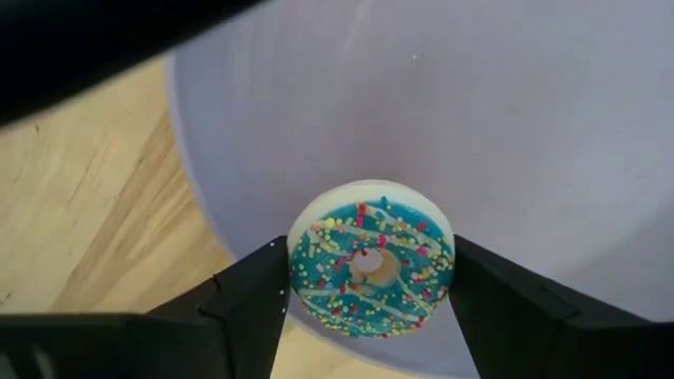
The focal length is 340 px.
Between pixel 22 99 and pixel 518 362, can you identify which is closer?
pixel 518 362

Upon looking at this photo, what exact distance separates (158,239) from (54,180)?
4.5 centimetres

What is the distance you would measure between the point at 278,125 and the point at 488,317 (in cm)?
7.5

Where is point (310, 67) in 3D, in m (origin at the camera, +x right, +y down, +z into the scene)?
(-0.008, -0.036, 0.097)

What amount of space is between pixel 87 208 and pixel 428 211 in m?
0.134

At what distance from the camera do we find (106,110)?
11.9 cm

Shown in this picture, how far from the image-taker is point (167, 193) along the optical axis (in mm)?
132

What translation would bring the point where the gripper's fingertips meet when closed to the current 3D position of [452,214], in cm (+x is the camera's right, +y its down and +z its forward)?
(2.9, -1.2, 0.9)

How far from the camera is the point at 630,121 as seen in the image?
103 millimetres

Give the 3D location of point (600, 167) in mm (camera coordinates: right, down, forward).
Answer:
(85, -8, 110)

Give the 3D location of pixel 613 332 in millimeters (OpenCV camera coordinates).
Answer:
(39, 20, 48)

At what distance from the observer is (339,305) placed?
0.098 metres

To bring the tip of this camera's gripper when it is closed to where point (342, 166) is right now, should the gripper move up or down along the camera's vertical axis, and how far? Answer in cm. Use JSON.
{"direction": "up", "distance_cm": 2.8}

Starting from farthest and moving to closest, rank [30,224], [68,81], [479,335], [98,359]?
[30,224]
[68,81]
[479,335]
[98,359]

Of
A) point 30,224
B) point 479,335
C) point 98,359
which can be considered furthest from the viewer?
point 30,224

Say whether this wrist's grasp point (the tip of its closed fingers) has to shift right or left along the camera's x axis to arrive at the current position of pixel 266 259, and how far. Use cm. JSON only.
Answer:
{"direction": "left", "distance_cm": 2.8}

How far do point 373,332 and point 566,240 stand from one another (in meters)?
0.075

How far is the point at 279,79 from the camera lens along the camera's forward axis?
0.316 ft

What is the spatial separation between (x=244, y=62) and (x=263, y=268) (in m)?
0.055

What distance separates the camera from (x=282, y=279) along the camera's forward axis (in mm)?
90

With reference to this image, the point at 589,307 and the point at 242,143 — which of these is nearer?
the point at 589,307

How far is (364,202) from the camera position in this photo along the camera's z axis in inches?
3.34

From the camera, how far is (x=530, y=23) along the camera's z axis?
0.093 metres

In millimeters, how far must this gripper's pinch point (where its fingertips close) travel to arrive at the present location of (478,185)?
42

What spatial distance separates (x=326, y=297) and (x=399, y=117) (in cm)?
5.8

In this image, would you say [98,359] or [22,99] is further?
[22,99]

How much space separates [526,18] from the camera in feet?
0.304
